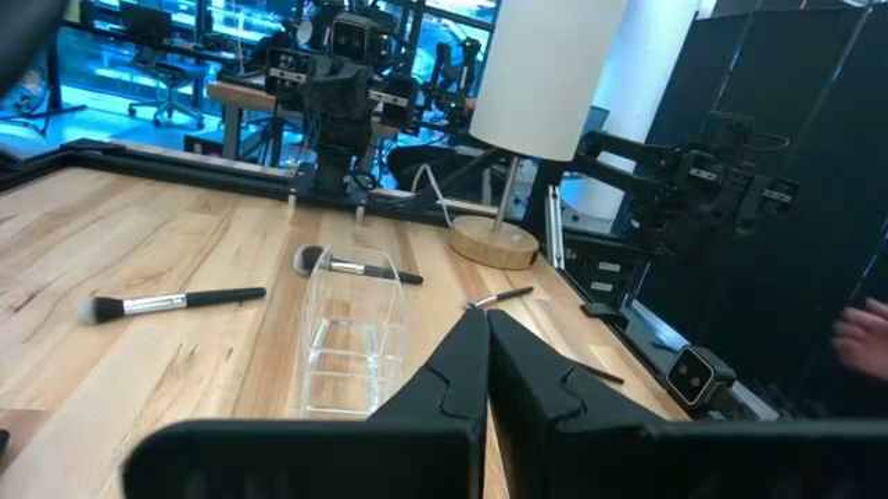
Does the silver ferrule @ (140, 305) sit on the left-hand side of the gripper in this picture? Yes.
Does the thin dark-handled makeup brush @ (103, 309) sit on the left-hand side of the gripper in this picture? Yes.
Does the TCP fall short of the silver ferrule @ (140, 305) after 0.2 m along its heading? Yes.
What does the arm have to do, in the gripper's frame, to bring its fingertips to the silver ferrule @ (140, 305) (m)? 0.275 left; 0.118 down; 0.248 forward
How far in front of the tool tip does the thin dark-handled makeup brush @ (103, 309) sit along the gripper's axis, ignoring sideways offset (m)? 0.227
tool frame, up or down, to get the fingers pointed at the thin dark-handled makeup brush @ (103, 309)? down
